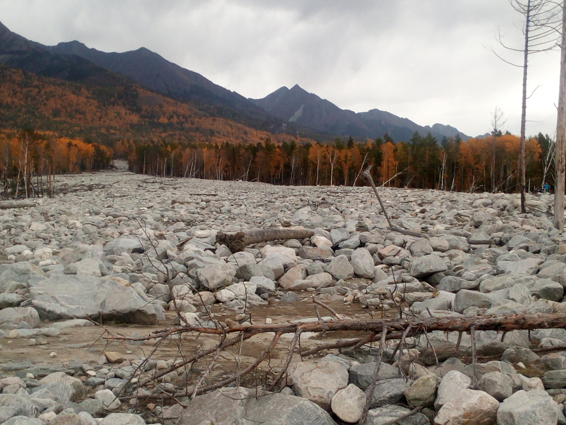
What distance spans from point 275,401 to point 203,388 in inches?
18.9

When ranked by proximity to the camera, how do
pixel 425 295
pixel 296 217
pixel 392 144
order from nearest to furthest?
pixel 425 295
pixel 296 217
pixel 392 144

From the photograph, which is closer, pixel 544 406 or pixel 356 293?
pixel 544 406

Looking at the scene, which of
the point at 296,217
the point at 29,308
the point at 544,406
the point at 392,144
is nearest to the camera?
the point at 544,406

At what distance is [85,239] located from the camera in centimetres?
869

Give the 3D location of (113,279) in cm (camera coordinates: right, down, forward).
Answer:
(-202, 80, 460)

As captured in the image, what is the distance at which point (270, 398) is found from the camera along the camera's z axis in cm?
233

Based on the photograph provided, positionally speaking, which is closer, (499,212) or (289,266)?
(289,266)

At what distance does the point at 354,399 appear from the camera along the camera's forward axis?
228 centimetres

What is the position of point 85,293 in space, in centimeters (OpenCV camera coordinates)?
(-230, 94, 449)

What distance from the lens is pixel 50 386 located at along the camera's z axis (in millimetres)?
2484

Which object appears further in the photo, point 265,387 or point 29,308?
point 29,308

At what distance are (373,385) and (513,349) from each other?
4.65 feet

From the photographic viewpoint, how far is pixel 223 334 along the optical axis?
251 centimetres

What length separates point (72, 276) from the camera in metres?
4.78

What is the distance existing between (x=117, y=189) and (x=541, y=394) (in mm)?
33606

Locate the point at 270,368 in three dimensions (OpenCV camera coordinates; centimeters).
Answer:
(-8, 101, 249)

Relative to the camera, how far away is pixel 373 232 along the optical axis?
9.02m

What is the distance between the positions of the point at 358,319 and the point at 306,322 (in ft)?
1.22

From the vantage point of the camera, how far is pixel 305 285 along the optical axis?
628cm

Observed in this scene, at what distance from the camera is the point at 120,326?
4.14m

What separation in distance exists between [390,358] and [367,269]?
393 centimetres

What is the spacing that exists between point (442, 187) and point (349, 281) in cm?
4070
